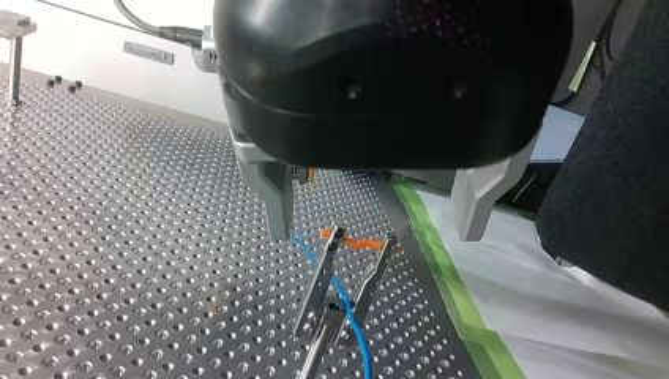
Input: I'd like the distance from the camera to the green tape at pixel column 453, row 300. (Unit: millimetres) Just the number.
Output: 533
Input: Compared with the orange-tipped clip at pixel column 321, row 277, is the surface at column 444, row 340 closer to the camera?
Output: no
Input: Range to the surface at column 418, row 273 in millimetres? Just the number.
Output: 564
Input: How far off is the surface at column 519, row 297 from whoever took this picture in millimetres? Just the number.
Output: 615
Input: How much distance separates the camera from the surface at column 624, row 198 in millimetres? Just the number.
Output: 767
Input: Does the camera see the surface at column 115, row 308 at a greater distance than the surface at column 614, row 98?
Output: no
